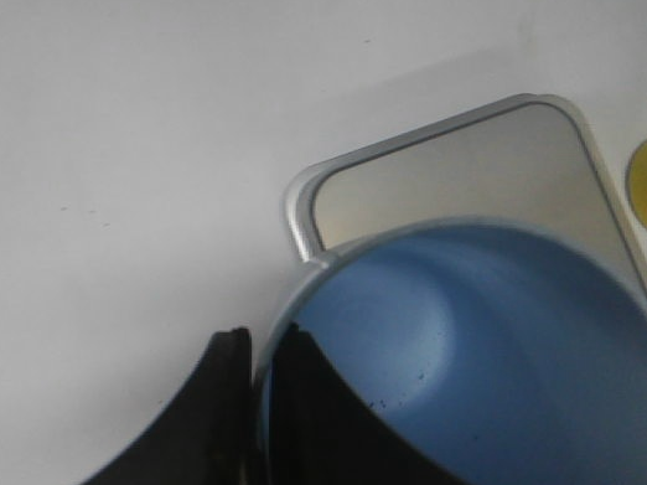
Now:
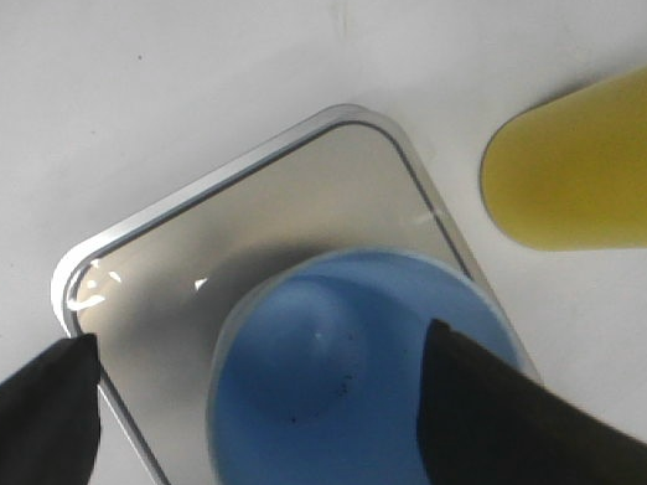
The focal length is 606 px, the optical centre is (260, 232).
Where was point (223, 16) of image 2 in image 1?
[436, 21]
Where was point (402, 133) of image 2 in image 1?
[581, 119]
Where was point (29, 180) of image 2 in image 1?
[274, 118]
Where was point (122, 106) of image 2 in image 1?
[350, 75]
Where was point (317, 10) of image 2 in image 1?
[510, 28]
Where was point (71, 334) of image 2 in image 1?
[307, 225]
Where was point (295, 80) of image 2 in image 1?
[486, 77]
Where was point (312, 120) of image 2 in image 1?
[507, 102]
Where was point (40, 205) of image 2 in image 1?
[279, 138]
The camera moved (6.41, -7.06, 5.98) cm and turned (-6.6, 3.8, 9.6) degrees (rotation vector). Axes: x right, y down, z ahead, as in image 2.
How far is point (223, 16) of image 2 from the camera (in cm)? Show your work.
Same point in image 1: (436, 21)
Lens distortion: small
With the camera's turn undone = (436, 21) rotated by (6.6, -3.8, -9.6) degrees = (356, -81)
Parallax in x = 356 - 223 = 133 px
Pixels from centre = 356 - 260 = 96 px
Depth = (focal length · move right - pixels from centre · move ahead) / parallax = (606 · 6.41 - 96 · 5.98) / 133 = (3884.46 - 574.08) / 133 = 3310.38 / 133 = 24.9 cm
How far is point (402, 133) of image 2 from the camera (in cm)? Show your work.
Same point in image 1: (581, 119)
Lens distortion: small
With the camera's turn undone = (581, 119) rotated by (6.6, -3.8, -9.6) degrees = (512, 0)
Parallax in y = 0 - 133 = -133 px
Pixels from centre = 0 - 232 = -232 px
Depth = (focal length · move down - pixels from centre · move ahead) / parallax = (606 · (-7.06) - (-232) · 5.98) / (-133) = (-4278.36 - (-1387.36)) / (-133) = -2891 / (-133) = 21.7 cm
